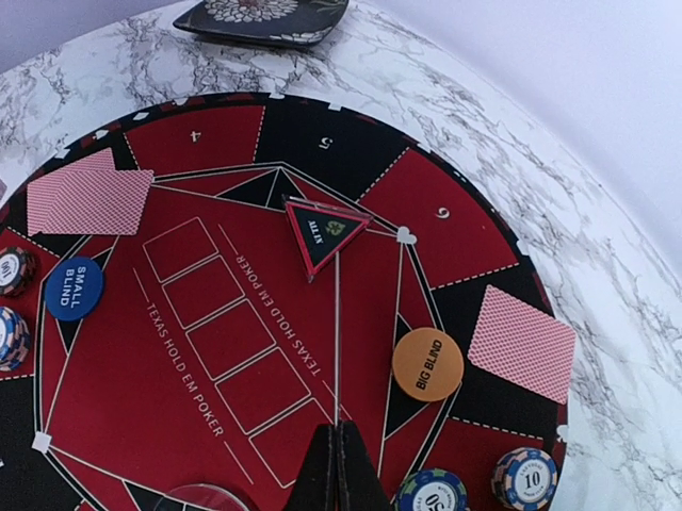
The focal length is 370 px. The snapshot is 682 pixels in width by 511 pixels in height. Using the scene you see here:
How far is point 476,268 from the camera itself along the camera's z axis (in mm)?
266

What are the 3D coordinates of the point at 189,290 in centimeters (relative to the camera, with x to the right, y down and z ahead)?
(-9.2, 2.4, 22.5)

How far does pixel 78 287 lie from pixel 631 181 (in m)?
0.57

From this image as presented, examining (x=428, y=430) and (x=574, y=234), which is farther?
(x=574, y=234)

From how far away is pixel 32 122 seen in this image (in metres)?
0.29

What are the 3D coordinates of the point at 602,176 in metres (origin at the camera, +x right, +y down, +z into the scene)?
(0.343, -0.097, 0.372)

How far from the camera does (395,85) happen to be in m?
0.38

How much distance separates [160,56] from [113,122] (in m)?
0.13

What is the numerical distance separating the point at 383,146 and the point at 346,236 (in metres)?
0.11

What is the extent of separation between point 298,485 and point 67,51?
0.57 m

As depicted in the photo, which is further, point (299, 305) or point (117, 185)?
point (117, 185)

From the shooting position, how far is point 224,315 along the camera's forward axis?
221mm

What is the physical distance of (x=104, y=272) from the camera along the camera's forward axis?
0.727 ft

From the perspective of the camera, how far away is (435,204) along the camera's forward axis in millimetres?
292

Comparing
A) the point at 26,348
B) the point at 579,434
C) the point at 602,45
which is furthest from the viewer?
the point at 602,45

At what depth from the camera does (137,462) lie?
6.53 inches

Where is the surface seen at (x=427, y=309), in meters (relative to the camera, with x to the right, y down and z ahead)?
(0.065, 0.038, 0.243)

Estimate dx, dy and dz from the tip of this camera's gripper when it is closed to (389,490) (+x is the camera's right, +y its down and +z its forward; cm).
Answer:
(3.2, 8.5, 8.6)

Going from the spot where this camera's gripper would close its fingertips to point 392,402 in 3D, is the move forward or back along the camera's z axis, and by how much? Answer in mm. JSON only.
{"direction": "forward", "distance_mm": 114}

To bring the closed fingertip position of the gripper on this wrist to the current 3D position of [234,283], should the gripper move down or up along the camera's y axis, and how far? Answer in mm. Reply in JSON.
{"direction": "up", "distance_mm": 32}

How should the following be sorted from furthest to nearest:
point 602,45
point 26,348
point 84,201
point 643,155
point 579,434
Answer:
point 643,155 → point 602,45 → point 84,201 → point 579,434 → point 26,348

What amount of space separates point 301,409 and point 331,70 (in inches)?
13.57

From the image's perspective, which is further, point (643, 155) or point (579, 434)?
point (643, 155)

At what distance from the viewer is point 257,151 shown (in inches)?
11.61

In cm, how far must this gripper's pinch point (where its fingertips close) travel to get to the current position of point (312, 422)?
11.2

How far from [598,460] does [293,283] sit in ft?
0.89

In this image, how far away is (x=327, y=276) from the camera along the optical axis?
0.24m
